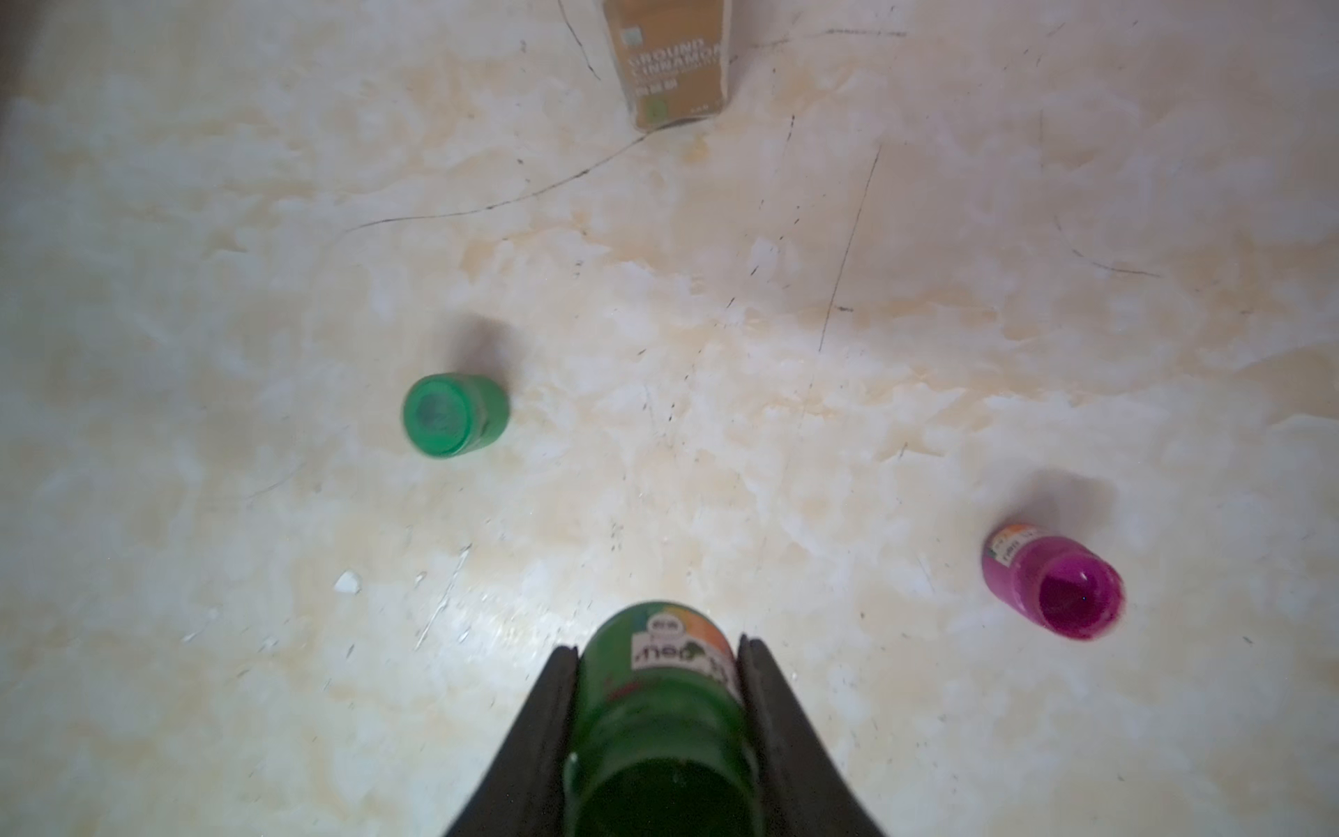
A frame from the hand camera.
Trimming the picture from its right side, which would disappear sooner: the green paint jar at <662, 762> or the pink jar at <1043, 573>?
The pink jar
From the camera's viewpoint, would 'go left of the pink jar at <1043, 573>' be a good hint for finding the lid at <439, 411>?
Yes
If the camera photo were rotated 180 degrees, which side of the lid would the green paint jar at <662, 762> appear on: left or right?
Left
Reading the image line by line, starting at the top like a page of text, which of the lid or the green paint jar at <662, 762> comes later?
The green paint jar
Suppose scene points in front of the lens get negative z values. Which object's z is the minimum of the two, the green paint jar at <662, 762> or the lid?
The lid
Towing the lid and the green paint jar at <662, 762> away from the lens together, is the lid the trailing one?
No
